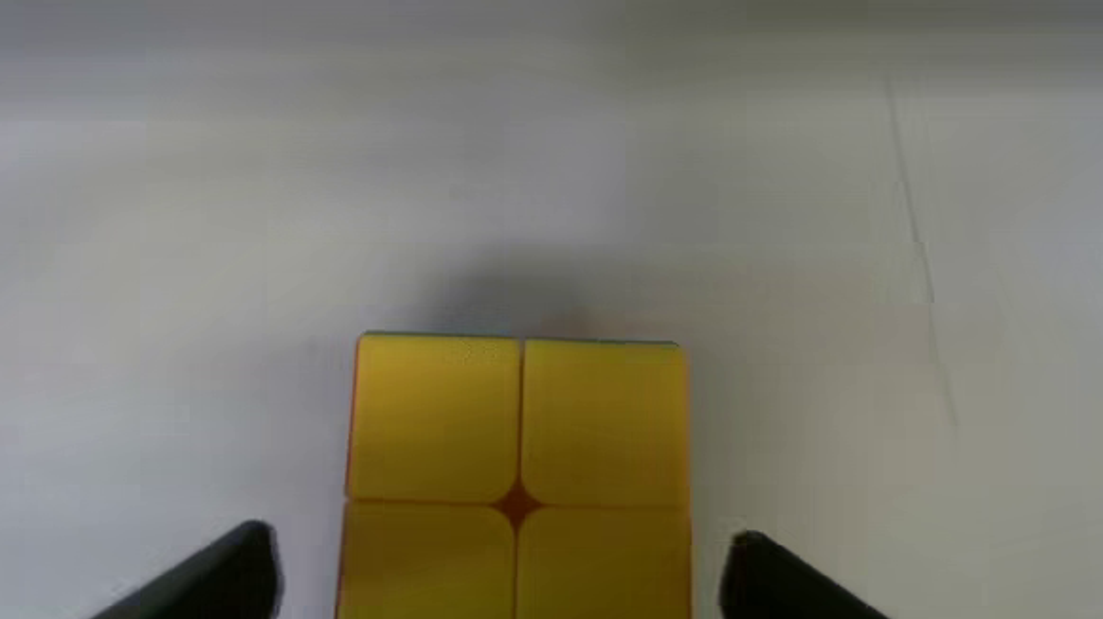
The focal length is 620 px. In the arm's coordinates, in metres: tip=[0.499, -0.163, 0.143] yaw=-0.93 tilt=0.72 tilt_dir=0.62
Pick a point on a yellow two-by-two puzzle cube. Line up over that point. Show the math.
Yellow two-by-two puzzle cube: pixel (514, 561)
Going straight down, the gripper lands at: (502, 537)
Offset right in the picture: about 0.002 m
Offset up in the picture: about -0.003 m
Picture right, in the arm's axes = (cos(yaw), sin(yaw)) = (cos(-0.93), sin(-0.93)) = (0.598, -0.802)
Picture up, in the arm's axes = (-sin(yaw), cos(yaw)) = (0.802, 0.598)
Move = offset right * picture right + offset up * picture up = 0.002 * (0.598, -0.802) + (-0.003) * (0.802, 0.598) = (-0.001, -0.003) m
Goal = tip + move = (0.499, -0.163) + (-0.001, -0.003) = (0.498, -0.166) m
Distance to move = sqrt((-0.001)^2 + (-0.003)^2) = 0.003 m
Lined up already (within 0.02 m)? 0.003 < 0.02, so yes
